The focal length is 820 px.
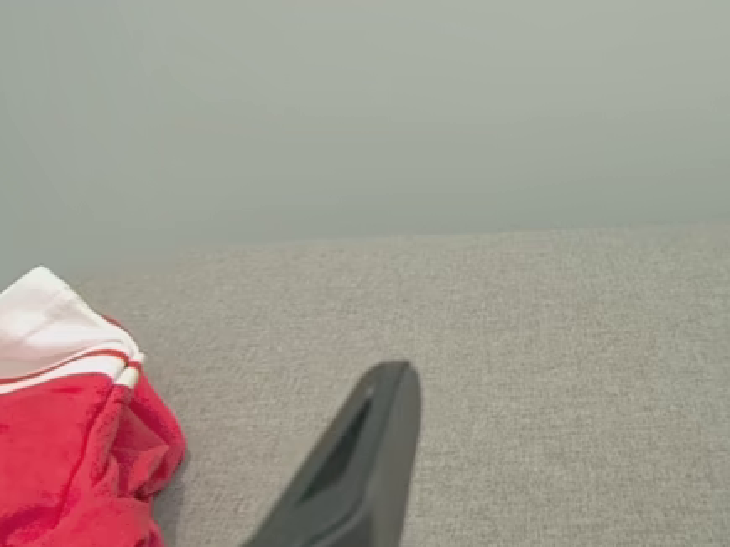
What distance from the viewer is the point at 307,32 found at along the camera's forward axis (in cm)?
75.1

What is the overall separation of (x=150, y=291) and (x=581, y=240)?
240 millimetres

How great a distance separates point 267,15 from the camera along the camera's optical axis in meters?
0.751

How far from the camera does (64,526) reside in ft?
0.803

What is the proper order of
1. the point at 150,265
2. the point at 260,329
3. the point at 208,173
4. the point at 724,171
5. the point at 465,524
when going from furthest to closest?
the point at 208,173, the point at 724,171, the point at 150,265, the point at 260,329, the point at 465,524

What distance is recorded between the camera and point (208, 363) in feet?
1.340

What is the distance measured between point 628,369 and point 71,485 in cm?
20.7

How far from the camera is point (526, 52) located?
71.6cm

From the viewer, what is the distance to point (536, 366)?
0.353 meters

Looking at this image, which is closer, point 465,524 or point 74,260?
point 465,524

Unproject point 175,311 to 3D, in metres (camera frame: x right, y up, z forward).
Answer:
(-0.093, -0.021, 0.467)

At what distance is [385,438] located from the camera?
0.090 metres

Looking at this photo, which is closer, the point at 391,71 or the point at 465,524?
the point at 465,524

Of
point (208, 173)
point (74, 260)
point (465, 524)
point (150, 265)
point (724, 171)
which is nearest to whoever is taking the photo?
point (465, 524)

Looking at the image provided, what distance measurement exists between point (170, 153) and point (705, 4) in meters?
0.496

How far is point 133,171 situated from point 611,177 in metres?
0.442

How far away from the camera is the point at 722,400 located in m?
0.309

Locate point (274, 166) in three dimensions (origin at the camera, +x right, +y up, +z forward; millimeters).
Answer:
(-78, 97, 818)

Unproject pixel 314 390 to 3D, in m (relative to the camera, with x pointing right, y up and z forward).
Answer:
(-0.020, -0.050, 0.370)

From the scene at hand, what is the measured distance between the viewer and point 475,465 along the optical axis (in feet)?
1.005

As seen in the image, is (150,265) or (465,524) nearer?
(465,524)

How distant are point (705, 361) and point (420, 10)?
47.4cm

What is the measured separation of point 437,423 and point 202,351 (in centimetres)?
13.7
